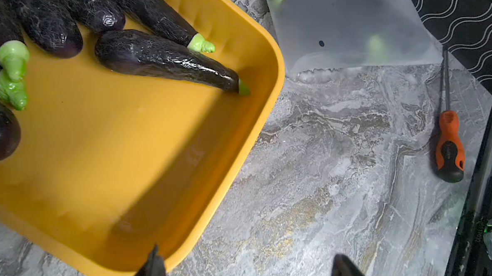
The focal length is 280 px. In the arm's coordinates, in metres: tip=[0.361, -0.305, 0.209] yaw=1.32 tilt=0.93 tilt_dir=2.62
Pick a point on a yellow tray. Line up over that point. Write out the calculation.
Yellow tray: pixel (116, 177)
Where the gripper would land: (182, 255)
Offset right in the picture: about -0.067 m
Offset up in the picture: about 0.063 m
Picture right, in the arm's axes = (cos(yaw), sin(yaw)) = (cos(1.32), sin(1.32)) = (0.248, 0.969)
Picture up, in the arm's axes = (-sin(yaw), cos(yaw)) = (-0.969, 0.248)
Move = offset right * picture right + offset up * picture up = -0.067 * (0.248, 0.969) + 0.063 * (-0.969, 0.248) = (-0.078, -0.049) m
Target = tip + move = (0.361, -0.305) + (-0.078, -0.049) = (0.283, -0.354) m
Distance to move = sqrt((-0.078)^2 + (-0.049)^2) = 0.092 m
Already lined up (within 0.02 m)? 0.092 >= 0.02, so no
